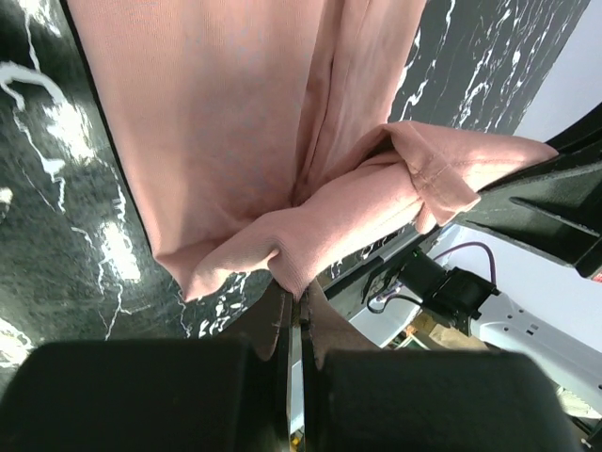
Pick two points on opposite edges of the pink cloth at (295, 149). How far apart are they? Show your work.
Actual size ≈ 21.8 cm
Opposite edges: (118, 149), (551, 149)
Apparent size = 551 - 118 = 433 px
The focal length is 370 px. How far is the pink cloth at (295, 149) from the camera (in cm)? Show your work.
Distance = focal length × actual size / apparent size = 370 × 21.8 / 433 = 18.6 cm
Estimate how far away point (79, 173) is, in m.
0.162
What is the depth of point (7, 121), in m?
0.132
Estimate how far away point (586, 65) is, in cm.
54.9
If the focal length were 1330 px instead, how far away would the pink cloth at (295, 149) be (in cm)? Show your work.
Distance = focal length × actual size / apparent size = 1330 × 21.8 / 433 = 67.0 cm
